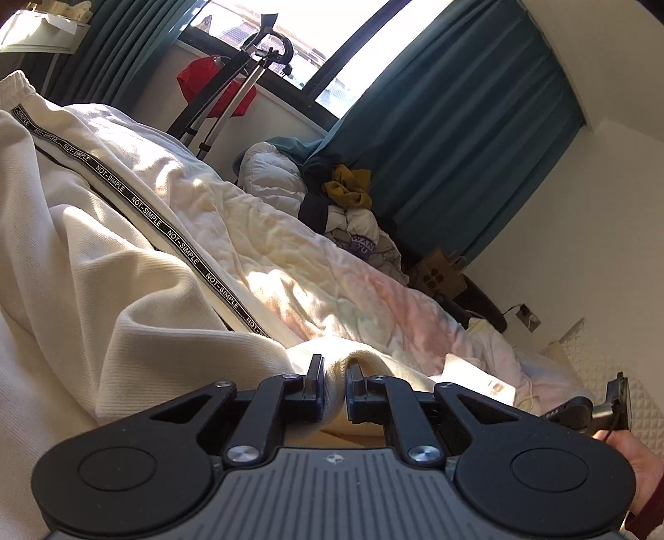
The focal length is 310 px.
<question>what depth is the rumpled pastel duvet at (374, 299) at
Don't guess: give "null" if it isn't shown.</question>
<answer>around 0.579 m</answer>
